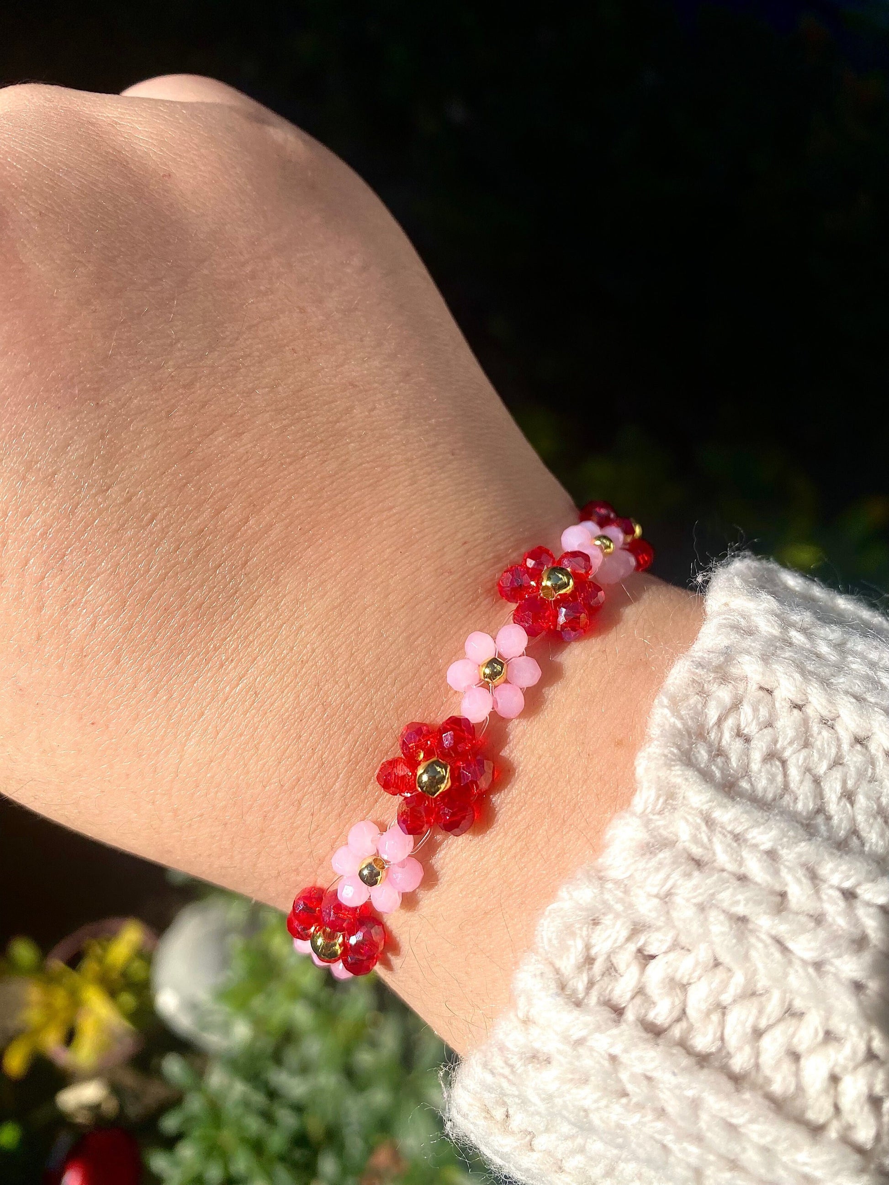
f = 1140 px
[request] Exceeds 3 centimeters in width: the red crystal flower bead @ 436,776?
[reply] No.
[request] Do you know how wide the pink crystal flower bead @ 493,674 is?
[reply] It measures about 1.1 centimeters.
